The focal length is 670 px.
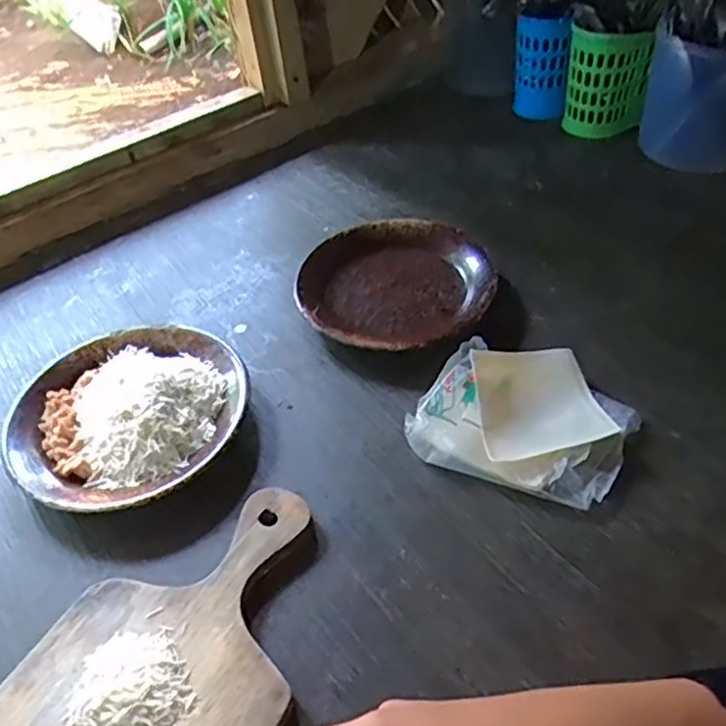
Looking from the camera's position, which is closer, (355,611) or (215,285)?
(355,611)

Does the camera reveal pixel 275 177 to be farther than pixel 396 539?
Yes

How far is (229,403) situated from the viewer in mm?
546

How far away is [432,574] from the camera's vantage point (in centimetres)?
45.2

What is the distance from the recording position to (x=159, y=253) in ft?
2.424

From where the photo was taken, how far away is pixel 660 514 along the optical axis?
0.471 metres

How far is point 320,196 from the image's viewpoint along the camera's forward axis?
0.793 metres

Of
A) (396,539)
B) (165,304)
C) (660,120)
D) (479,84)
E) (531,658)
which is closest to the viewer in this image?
(531,658)

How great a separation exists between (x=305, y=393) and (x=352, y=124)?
43.6cm

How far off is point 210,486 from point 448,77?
0.710m

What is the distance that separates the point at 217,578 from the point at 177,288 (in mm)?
341

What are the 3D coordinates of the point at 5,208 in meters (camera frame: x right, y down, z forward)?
(-0.377, -0.162, 0.711)

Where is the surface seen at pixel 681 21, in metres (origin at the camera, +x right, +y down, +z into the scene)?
(0.360, -0.387, 0.762)

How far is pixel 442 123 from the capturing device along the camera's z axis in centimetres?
84.7

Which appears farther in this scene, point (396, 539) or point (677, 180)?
point (677, 180)

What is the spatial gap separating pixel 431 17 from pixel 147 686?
3.212 feet

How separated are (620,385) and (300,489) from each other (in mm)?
275

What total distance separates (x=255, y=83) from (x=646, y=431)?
0.634 metres

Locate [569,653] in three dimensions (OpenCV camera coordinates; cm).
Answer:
(12.6, 17.6, 40.9)

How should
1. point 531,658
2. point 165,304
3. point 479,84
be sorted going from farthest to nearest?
1. point 479,84
2. point 165,304
3. point 531,658

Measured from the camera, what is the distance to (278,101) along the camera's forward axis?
0.863m

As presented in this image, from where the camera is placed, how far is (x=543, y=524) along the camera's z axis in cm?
47.0

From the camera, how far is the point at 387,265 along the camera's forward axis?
67.7 cm
